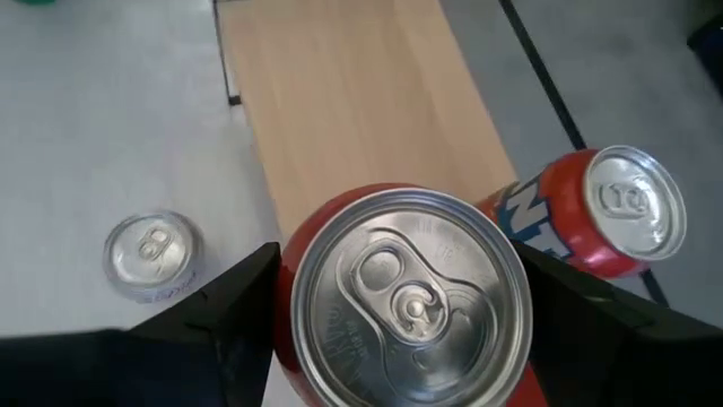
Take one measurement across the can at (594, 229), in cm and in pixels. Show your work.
Physical size ~ 6.2 cm
Edges: (558, 159), (619, 276)
Size in pixels = sqrt((619 - 558)**2 + (276 - 159)**2) = 132 px
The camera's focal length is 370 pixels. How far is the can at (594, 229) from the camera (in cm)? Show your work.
Depth = focal length * physical size / size in pixels = 370 * 6.2 / 132 = 17.4 cm
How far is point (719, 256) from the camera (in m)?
1.585
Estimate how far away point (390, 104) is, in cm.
29.8
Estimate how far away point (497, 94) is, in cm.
157.1
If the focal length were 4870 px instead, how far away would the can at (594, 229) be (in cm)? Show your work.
Depth = focal length * physical size / size in pixels = 4870 * 6.2 / 132 = 228.7 cm
